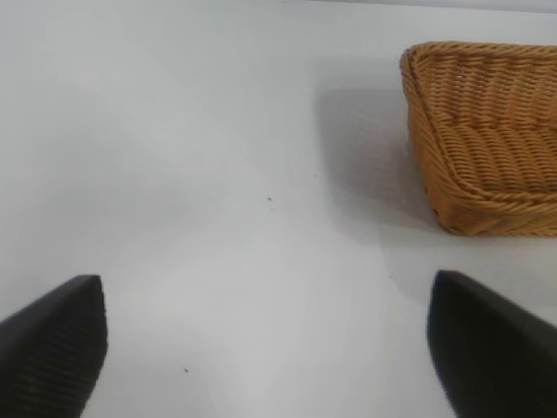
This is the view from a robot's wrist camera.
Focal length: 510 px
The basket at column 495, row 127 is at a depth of 52 cm.
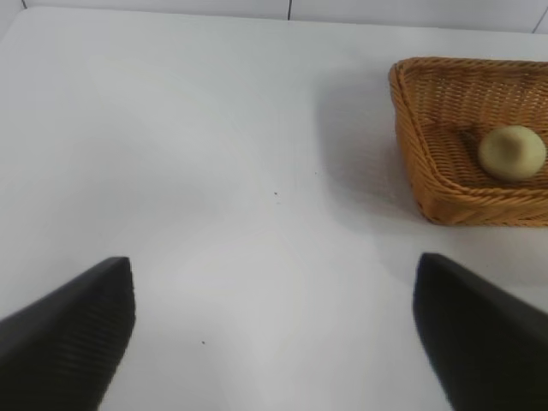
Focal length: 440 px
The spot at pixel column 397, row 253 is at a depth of 43 cm.
